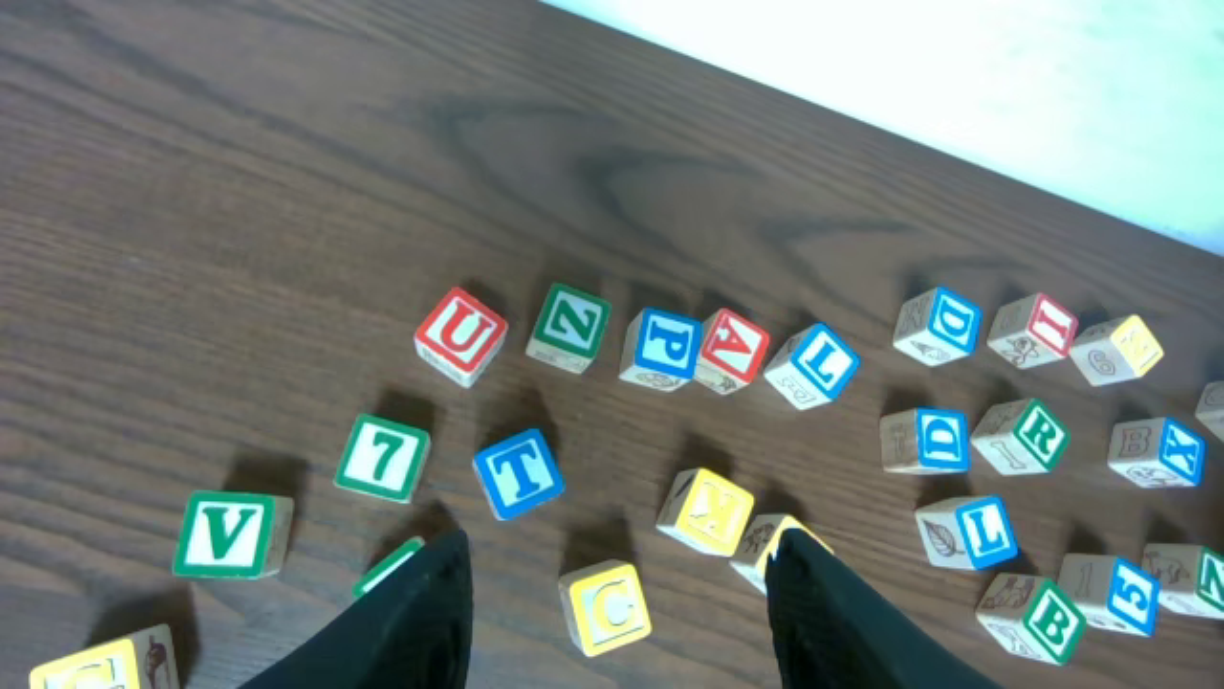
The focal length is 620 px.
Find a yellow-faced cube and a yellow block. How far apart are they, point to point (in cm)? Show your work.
Yellow-faced cube: pixel (708, 508), depth ≈ 27.8 cm
Yellow block: pixel (1133, 337), depth ≈ 37.1 cm
Gap in the image plane ≈ 28.2 cm
Depth gap = 37.1 - 27.8 = 9.3 cm
Straight-line distance = √(gap in the image plane² + depth gap²) = √(28.2² + 9.3²) = 29.7 cm
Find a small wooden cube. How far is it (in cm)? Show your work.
Location: (601, 590)
Opposite edges: (591, 568), (617, 646)
Size in the image = √((617 - 591)² + (646 - 568)²) = 82 px
Real size ≈ 3.3 cm
Depth = focal length · real size / size in the image = 620 · 3.3 / 82 = 25.0 cm
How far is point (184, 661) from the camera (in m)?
0.24
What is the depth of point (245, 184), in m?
0.30
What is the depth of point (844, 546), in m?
0.32
